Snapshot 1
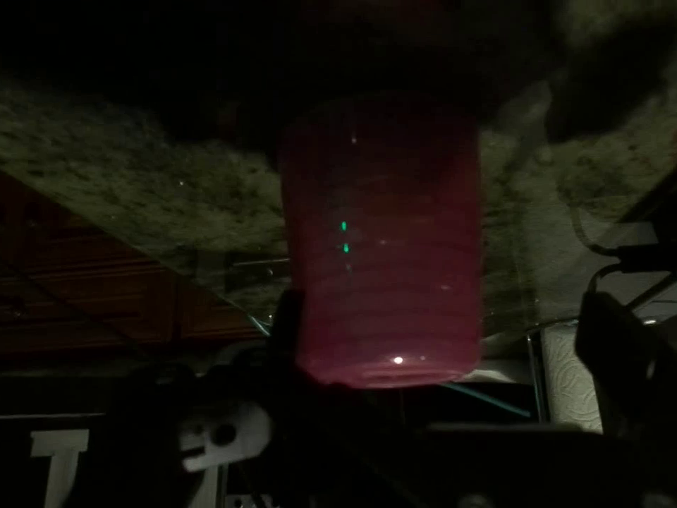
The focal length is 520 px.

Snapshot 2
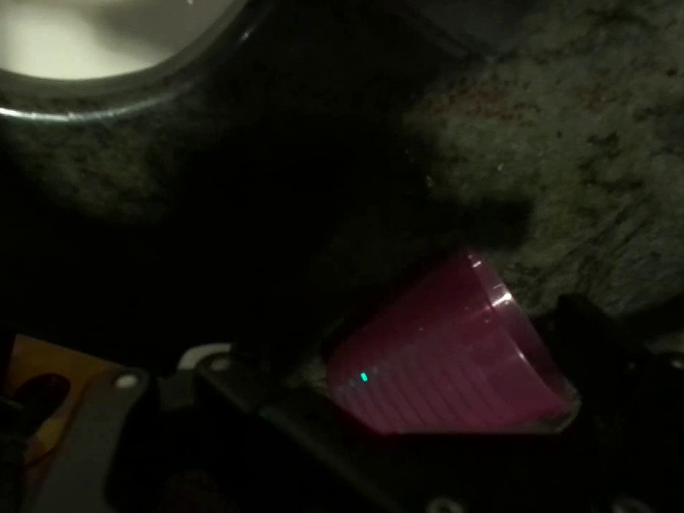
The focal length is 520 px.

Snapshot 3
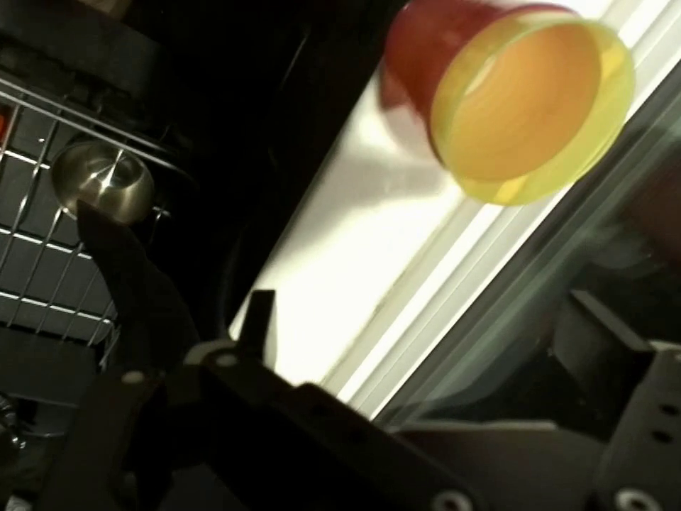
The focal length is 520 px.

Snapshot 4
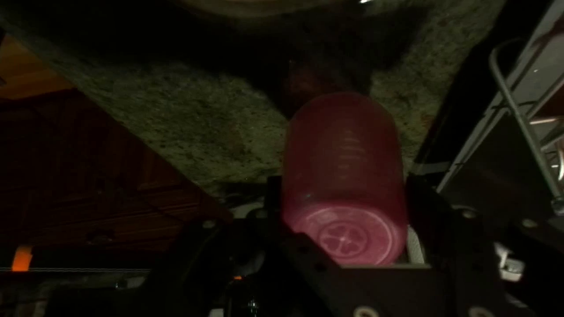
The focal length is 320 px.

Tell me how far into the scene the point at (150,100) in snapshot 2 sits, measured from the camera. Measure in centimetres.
16.7 centimeters.
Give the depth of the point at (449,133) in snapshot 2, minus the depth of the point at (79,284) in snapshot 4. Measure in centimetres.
-86.3 centimeters.
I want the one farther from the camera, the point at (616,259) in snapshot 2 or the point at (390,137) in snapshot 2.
The point at (616,259) in snapshot 2.
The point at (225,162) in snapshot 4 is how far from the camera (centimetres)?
34.9 centimeters.
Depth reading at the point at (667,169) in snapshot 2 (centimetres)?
24.8 centimeters.
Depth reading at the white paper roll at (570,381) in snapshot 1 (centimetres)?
54.6 centimeters.
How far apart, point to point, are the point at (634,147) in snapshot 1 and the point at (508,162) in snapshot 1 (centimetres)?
4.7 centimeters.
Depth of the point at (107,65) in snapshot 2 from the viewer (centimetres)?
16.6 centimeters.
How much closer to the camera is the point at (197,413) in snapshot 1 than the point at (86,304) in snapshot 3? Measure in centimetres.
49.6 centimeters.
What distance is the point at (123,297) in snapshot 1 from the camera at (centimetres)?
94.9 centimeters.
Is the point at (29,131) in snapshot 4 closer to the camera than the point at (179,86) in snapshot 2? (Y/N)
N.
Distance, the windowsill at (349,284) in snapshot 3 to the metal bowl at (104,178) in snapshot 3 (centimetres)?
26.7 centimeters.
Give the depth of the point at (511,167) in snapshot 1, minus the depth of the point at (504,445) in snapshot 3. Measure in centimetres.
11.9 centimeters.
